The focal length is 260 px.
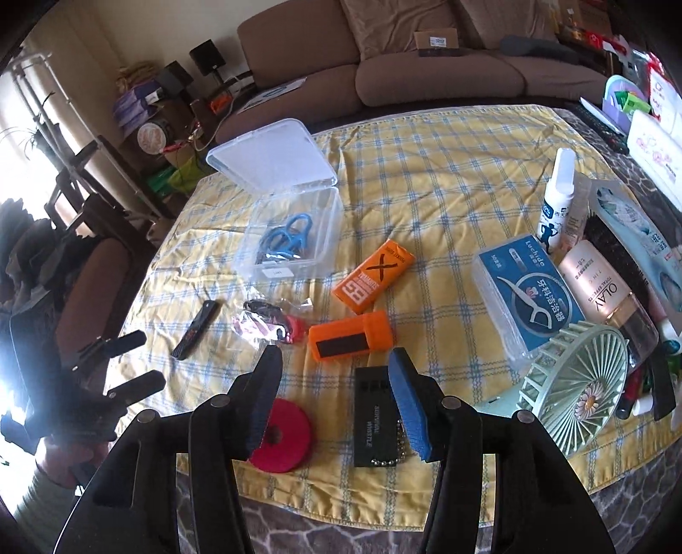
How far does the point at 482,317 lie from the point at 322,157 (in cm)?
19.8

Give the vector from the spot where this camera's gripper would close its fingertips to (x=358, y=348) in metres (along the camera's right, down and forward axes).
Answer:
(0.015, 0.007, 0.043)

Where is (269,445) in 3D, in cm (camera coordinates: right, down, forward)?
(-4.6, 11.3, 15.3)

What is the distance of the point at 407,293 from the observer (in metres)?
0.20

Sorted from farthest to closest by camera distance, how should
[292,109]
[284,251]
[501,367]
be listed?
[292,109]
[284,251]
[501,367]

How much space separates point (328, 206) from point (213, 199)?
0.28 metres

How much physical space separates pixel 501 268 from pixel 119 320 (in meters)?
0.93

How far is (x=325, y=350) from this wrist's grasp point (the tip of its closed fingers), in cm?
5.0

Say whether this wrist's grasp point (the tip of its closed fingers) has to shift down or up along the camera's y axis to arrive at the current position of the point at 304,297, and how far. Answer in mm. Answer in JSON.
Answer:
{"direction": "up", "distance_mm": 24}

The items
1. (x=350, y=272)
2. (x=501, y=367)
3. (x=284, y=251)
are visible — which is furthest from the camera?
(x=284, y=251)

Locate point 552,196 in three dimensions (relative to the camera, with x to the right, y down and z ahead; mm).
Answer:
(150, -60, 127)

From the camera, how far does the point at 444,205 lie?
0.24 metres

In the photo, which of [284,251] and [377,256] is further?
[284,251]

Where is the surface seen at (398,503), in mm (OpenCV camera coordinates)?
(39, 137, 117)

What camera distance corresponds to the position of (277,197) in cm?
32.1

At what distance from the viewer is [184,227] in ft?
1.35

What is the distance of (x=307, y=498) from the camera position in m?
0.13

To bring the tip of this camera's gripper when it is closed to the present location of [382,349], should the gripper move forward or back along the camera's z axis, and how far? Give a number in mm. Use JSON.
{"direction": "forward", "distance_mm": 52}

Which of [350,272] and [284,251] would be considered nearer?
[350,272]

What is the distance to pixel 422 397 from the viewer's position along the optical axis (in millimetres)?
78

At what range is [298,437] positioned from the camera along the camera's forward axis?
153mm

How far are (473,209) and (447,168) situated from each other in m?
0.08

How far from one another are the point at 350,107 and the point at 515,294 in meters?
0.89

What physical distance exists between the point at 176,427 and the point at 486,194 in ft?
0.99

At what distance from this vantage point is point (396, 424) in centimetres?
14.7

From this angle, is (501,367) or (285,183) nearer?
(501,367)

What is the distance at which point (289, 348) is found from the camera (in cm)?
20.7
